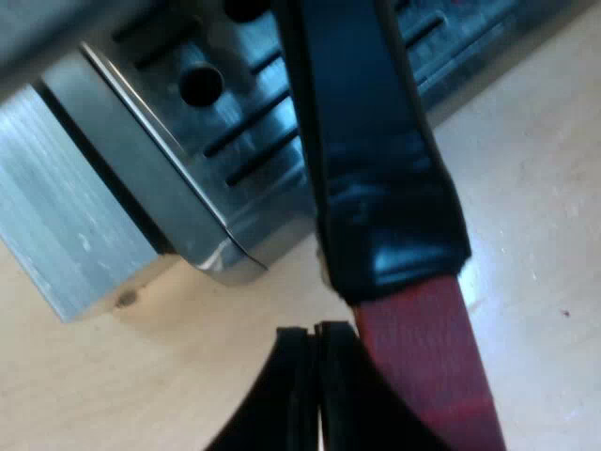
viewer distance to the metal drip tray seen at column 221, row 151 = 239 millimetres
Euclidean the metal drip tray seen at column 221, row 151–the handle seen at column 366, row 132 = 143 millimetres
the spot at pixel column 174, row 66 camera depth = 240 millimetres
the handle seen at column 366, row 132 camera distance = 105 millimetres
